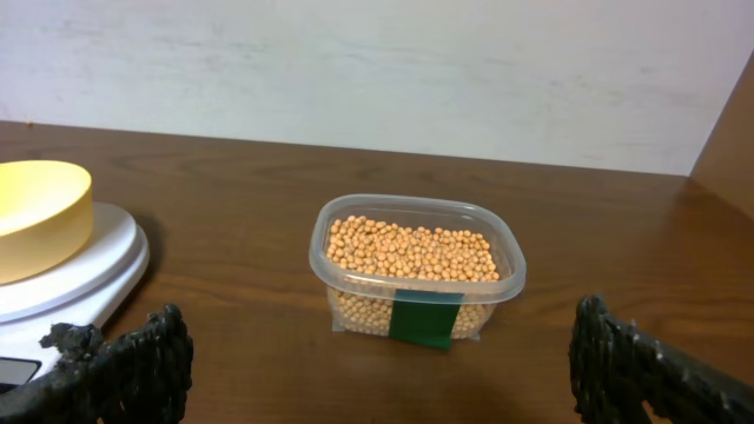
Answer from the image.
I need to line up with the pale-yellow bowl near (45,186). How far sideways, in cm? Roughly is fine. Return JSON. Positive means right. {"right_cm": -28}
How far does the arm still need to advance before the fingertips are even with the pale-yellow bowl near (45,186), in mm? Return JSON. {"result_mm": 222}
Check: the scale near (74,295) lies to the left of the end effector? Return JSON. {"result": true}
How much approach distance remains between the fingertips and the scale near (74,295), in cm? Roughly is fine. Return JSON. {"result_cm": 14}
